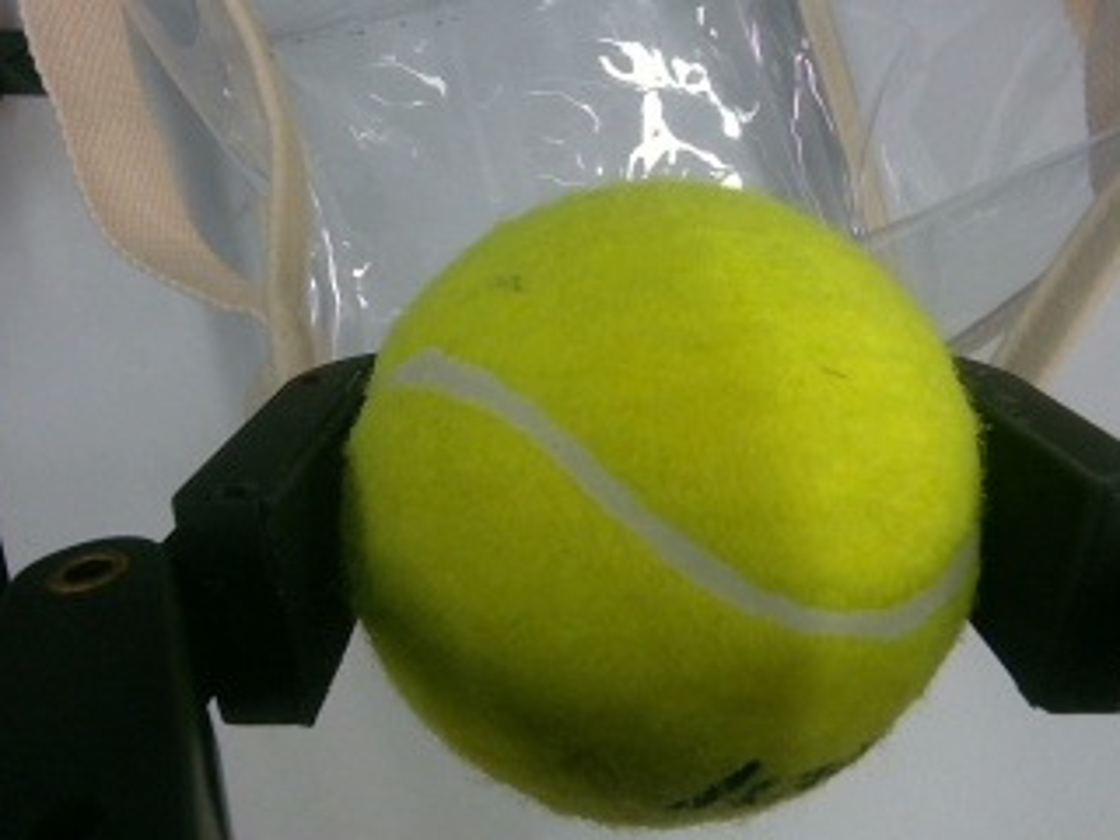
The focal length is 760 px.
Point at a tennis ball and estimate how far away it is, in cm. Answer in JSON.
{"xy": [659, 495], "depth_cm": 6.4}
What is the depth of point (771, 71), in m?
0.326
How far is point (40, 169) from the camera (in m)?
0.325
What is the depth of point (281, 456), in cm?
7.6
